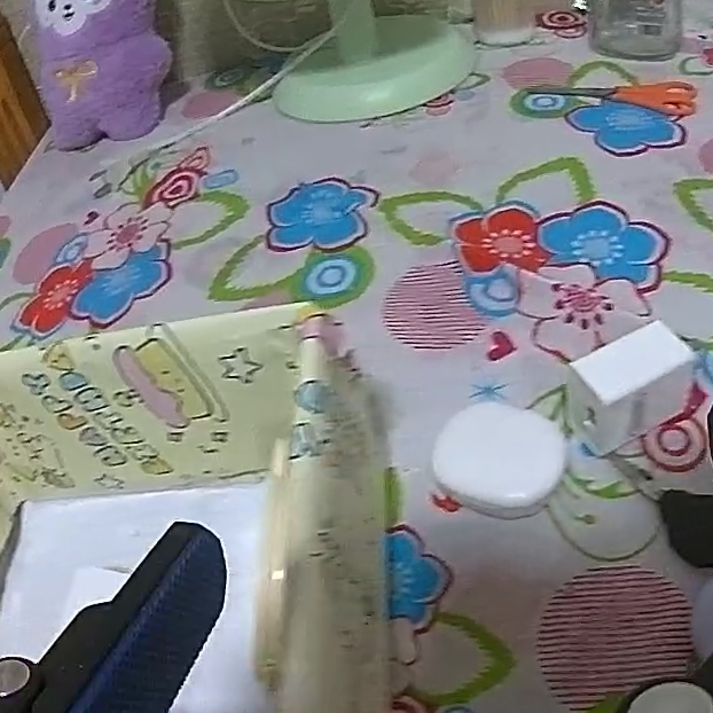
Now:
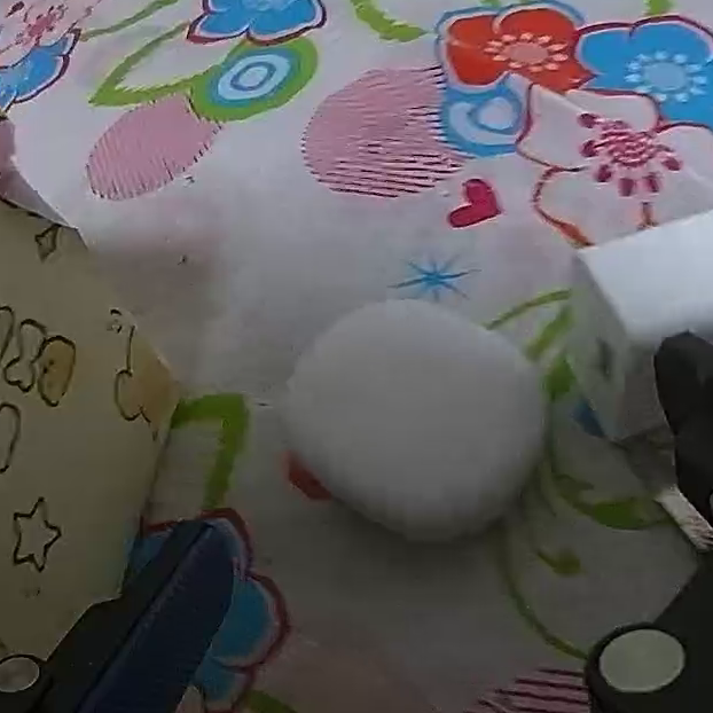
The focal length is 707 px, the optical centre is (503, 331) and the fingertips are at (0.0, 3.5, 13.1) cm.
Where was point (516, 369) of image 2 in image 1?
[547, 427]
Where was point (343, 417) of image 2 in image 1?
[467, 464]
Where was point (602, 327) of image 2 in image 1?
[588, 400]
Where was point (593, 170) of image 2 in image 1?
[563, 316]
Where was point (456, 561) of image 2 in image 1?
[531, 522]
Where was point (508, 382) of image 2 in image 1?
[544, 434]
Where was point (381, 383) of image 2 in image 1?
[482, 445]
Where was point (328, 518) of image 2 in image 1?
[463, 517]
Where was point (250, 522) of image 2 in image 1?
[418, 529]
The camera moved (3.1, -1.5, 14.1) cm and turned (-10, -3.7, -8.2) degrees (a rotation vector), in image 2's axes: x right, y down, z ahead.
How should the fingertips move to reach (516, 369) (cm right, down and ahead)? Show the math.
Match in image 1: (547, 427)
Lens distortion: small
Corrected for the turn = (547, 427) rotated by (10, 3.7, 8.2) degrees = (587, 312)
Shift in x = 587 - 516 = 71 px
Pixels from centre = 587 - 503 = 84 px
Depth = (focal length · move right - pixels from centre · move ahead) / shift = (707 · 3.1 - 84 · 14.1) / 71 = (2191.7 - 1184.4) / 71 = 1007.3 / 71 = 14.2 cm
Right of the camera = (x - centre x) · depth / focal length = (516 - 503) · 14.2 / 707 = 0.3 cm
Down from the camera = (y - centre y) · depth / focal length = (369 - 331) · 14.2 / 707 = 0.8 cm
Offset = (right, down, depth) - fingertips = (0.3, 0.8, 14.2) - (0.0, 3.5, 13.1) = (0.3, -2.7, 1.1) cm
Would closing now pinch that exact spot? no
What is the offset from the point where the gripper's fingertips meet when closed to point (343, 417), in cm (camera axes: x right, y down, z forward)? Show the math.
Match in image 1: (467, 464)
Lens distortion: small
Corrected for the turn = (467, 464) rotated by (10, 3.7, 8.2) degrees = (503, 336)
Shift in x = 503 - 343 = 160 px
Pixels from centre = 503 - 503 = 0 px
Depth = (focal length · move right - pixels from centre · move ahead) / shift = (707 · 3.1 - 0 · 14.1) / 160 = (2191.7 - 0) / 160 = 2191.7 / 160 = 13.7 cm
Right of the camera = (x - centre x) · depth / focal length = (343 - 503) · 13.7 / 707 = -3.1 cm
Down from the camera = (y - centre y) · depth / focal length = (417 - 331) · 13.7 / 707 = 1.7 cm
Offset = (right, down, depth) - fingertips = (-3.1, 1.7, 13.7) - (0.0, 3.5, 13.1) = (-3.1, -1.8, 0.6) cm
Would closing now pinch that exact spot? maybe
